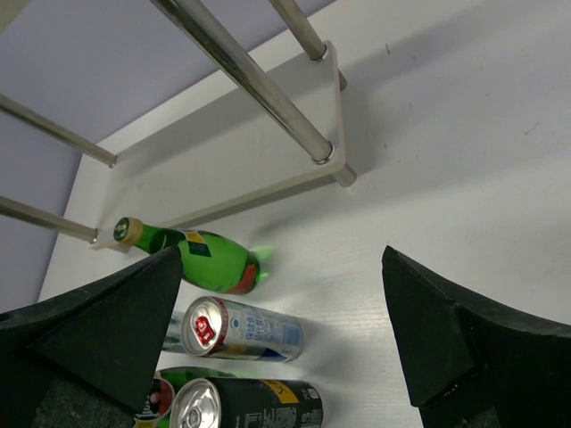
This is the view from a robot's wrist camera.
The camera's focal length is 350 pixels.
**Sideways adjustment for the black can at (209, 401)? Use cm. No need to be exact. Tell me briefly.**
Probably 6 cm left.

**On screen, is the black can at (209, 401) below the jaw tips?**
Yes.

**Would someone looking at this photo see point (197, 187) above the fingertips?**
Yes.

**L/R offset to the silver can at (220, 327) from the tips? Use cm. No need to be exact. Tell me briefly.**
Roughly 6 cm left for the silver can at (220, 327).

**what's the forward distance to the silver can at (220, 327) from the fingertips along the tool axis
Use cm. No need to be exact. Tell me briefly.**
Looks like 3 cm.

